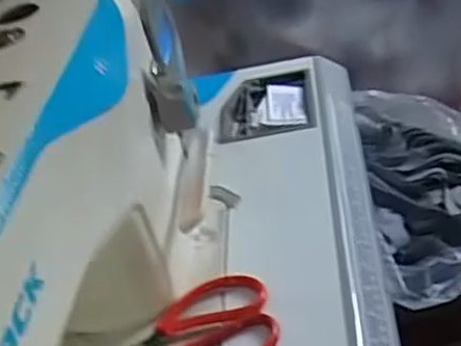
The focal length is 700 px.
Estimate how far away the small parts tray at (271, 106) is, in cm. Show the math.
Edge pixels: (218, 118), (311, 102)
Physical span: about 10.0 cm
Span in the image = sqrt((311 - 218)^2 + (118 - 102)^2) = 94 px
Distance from the camera = focal length * physical span / span in the image = 700 * 10.0 / 94 = 74.5 cm
